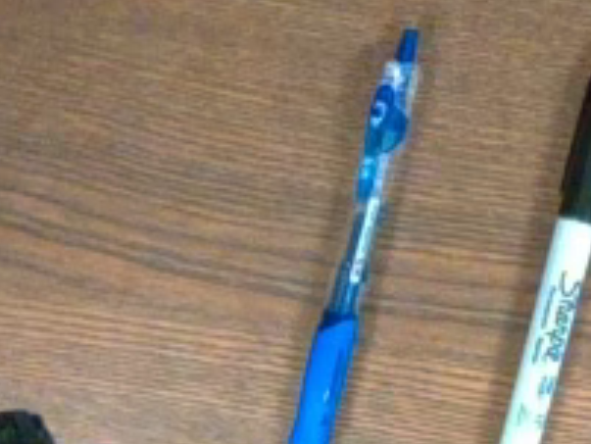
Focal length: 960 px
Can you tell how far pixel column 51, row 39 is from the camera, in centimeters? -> ~32.5 centimeters
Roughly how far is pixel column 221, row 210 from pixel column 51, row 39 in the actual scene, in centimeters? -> ~7.8 centimeters
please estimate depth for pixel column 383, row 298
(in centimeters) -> ~29.5 centimeters
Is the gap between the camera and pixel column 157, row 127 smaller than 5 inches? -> no
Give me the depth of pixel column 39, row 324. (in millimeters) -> ~320 millimeters
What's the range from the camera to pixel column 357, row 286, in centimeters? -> ~29.0 centimeters
